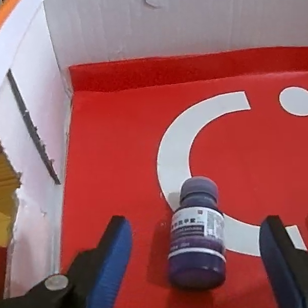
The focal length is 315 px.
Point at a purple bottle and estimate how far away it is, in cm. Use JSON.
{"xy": [197, 240], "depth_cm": 13.7}
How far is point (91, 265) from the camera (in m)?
0.085
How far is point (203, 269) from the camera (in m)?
0.130
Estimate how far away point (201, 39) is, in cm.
23.0
